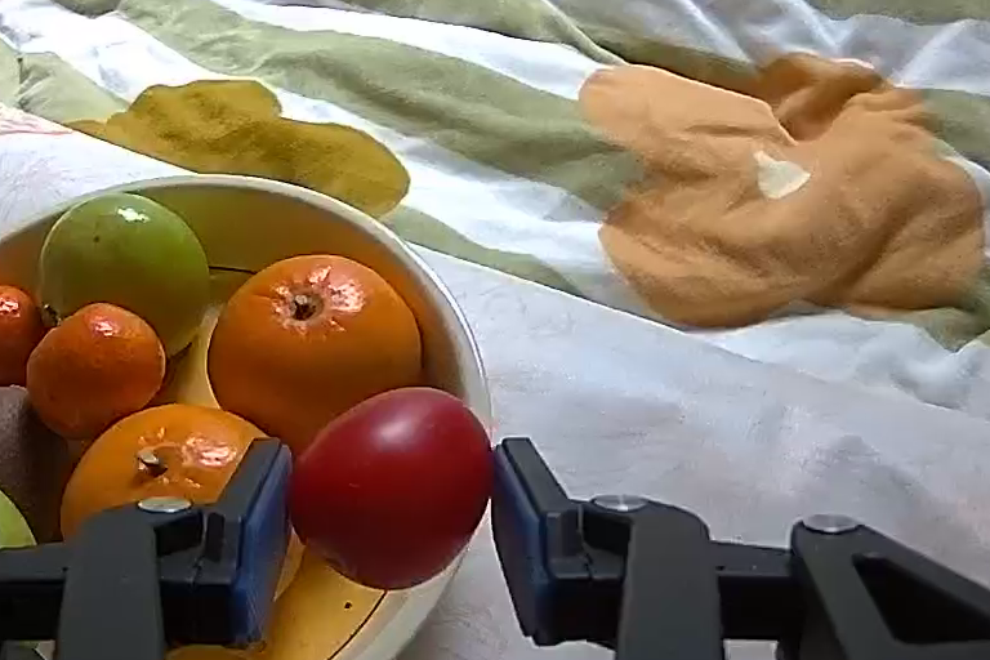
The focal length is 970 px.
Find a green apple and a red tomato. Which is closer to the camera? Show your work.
Green apple: pixel (115, 248), depth ≈ 27.5 cm
Red tomato: pixel (395, 486), depth ≈ 12.8 cm
Compare the depths: 12.8 < 27.5
Closer to the camera: red tomato
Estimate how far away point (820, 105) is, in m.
0.621
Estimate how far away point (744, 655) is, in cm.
20.2
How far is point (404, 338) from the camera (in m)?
0.257
